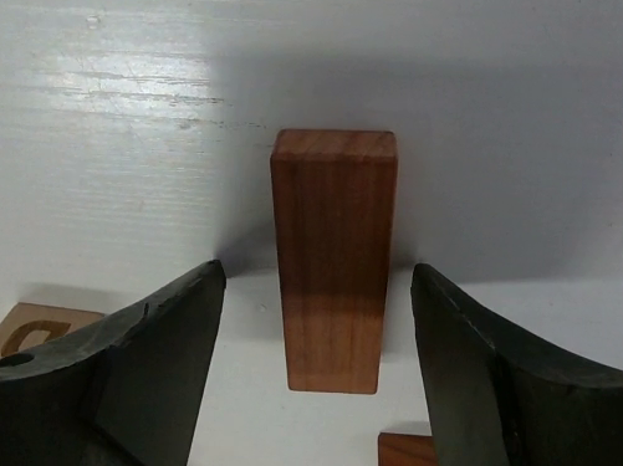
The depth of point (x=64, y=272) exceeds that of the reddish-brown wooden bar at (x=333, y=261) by 2.8 centimeters.
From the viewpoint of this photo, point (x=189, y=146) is 12.7 centimeters away.
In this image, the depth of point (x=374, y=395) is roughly 18.7 centimeters.
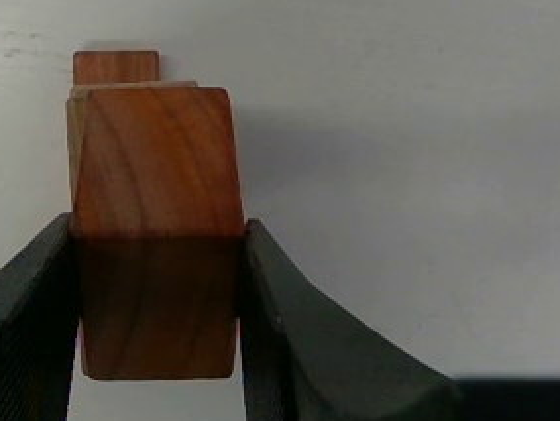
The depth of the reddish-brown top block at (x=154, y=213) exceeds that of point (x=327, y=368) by 5.7 centimeters.
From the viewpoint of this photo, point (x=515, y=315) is 32.7 centimeters away.
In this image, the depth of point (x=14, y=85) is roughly 26.5 centimeters.
